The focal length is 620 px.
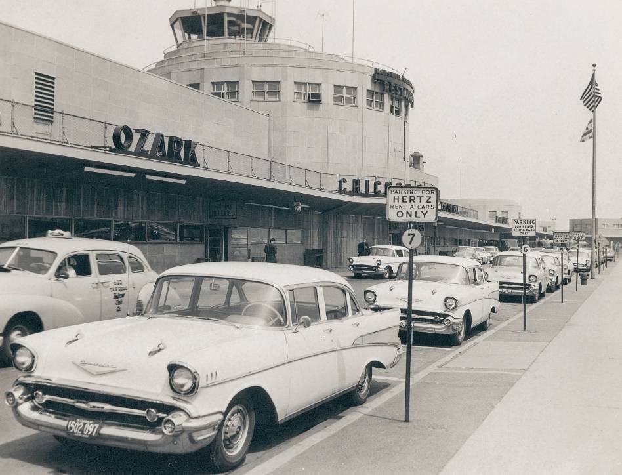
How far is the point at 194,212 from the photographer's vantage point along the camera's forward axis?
1107 inches

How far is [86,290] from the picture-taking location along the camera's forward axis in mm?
9469

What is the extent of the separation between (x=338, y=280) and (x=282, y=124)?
37566mm

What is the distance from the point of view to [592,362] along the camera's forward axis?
369 inches

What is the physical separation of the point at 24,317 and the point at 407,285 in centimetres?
669

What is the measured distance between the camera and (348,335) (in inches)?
252

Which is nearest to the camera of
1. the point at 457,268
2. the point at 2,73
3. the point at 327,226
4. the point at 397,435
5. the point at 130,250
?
the point at 397,435

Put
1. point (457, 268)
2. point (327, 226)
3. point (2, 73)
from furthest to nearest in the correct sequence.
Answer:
point (327, 226), point (2, 73), point (457, 268)

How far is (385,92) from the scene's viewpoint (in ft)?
152

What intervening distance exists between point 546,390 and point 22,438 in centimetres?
582

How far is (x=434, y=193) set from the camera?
22.7 feet

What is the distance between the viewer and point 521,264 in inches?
829

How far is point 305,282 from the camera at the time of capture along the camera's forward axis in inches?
237

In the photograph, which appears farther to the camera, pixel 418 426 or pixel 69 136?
pixel 69 136

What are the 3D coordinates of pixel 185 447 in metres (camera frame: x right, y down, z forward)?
(-0.85, 1.42, 4.21)

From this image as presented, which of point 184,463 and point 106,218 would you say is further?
point 106,218

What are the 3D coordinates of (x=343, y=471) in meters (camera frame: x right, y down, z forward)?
(0.25, 1.81, 4.81)

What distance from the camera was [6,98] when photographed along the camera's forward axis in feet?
65.1

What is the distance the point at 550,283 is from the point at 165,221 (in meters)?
15.8

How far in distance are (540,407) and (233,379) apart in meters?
3.81

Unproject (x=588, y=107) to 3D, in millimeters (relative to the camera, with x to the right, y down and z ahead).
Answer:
(14567, -6810, 32688)

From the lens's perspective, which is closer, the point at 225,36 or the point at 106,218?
the point at 106,218

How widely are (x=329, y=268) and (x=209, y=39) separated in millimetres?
19607
